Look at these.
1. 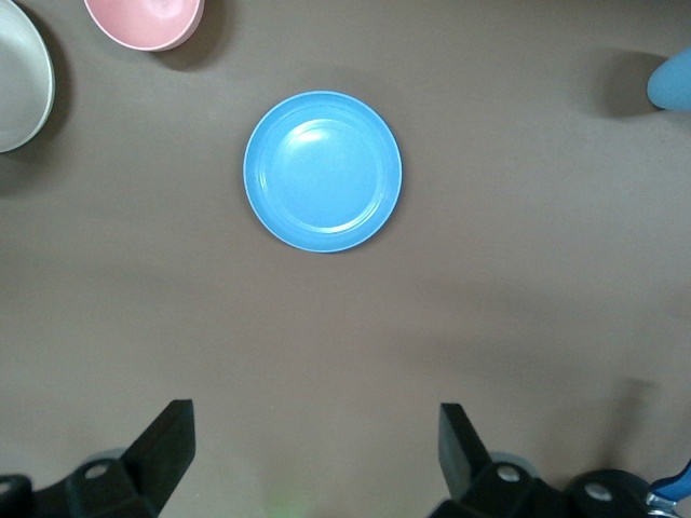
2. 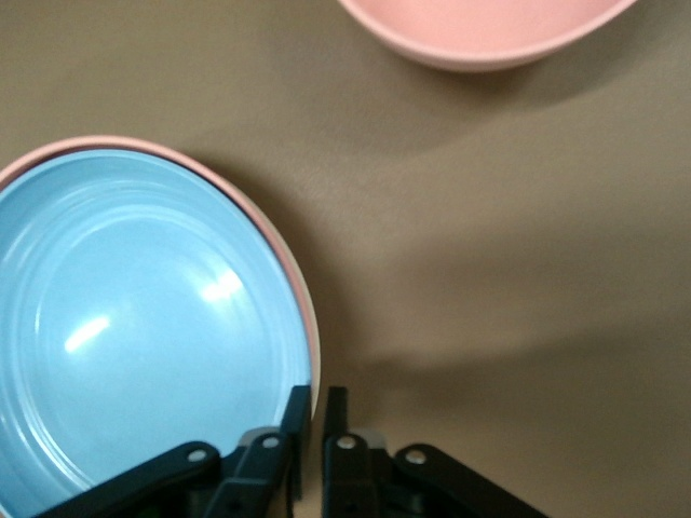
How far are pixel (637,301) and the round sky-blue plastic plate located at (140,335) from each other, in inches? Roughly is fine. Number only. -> 9
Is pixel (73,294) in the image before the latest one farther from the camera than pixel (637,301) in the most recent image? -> yes
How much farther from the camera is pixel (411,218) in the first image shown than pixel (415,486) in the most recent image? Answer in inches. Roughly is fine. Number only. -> 18
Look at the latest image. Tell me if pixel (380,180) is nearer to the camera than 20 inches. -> yes
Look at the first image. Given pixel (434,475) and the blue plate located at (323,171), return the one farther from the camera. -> pixel (434,475)
